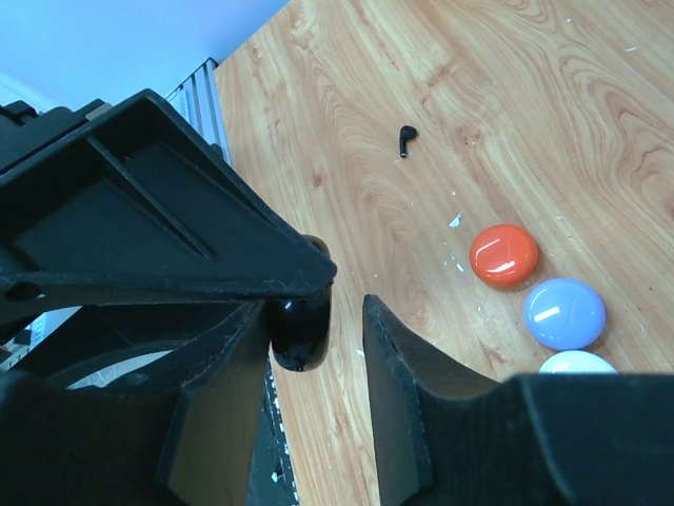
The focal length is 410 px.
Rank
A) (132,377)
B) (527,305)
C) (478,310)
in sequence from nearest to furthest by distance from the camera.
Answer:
(132,377)
(527,305)
(478,310)

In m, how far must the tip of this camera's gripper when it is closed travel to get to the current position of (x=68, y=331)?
0.10

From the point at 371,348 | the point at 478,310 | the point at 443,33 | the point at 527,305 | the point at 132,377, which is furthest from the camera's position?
the point at 443,33

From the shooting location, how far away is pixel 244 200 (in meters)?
0.13

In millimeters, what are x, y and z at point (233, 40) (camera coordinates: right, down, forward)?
(-170, -355, 688)

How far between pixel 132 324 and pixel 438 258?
259mm

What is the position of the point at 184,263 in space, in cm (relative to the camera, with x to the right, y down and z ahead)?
(-4.3, 0.4, 11.7)

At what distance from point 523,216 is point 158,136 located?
0.29 m

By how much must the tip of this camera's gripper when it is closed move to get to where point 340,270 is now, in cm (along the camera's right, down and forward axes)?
(1.3, 0.0, 25.9)

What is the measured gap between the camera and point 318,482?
348 millimetres

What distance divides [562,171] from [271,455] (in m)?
0.35

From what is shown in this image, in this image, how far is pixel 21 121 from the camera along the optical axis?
0.15 m

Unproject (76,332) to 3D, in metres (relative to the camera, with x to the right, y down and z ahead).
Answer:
(-0.101, 0.032, 0.159)

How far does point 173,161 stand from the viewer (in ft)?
0.43

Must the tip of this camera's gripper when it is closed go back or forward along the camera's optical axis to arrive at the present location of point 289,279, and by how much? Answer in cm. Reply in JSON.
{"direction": "back", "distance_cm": 2.8}

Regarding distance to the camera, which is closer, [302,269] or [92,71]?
[302,269]

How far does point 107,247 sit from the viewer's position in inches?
4.49

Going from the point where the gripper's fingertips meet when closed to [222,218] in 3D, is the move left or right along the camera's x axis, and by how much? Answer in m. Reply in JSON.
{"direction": "left", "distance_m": 0.028}

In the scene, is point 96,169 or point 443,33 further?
point 443,33

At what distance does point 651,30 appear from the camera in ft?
1.05

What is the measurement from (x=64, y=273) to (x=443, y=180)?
1.085 feet

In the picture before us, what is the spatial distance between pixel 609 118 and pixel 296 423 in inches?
14.45

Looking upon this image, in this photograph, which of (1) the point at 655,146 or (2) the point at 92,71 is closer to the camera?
(1) the point at 655,146

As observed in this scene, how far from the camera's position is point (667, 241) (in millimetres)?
270

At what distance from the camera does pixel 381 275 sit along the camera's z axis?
38.1 cm

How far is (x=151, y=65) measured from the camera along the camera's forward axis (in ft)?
2.26

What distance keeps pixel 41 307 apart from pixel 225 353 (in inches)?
2.23
